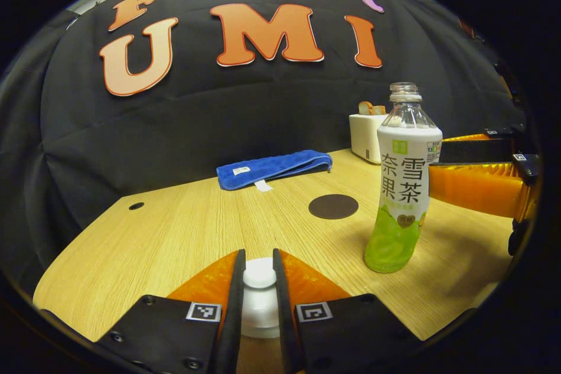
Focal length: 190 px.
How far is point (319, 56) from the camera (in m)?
0.514
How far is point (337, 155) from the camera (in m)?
0.663
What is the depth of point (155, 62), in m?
0.462
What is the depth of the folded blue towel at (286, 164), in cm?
60.2
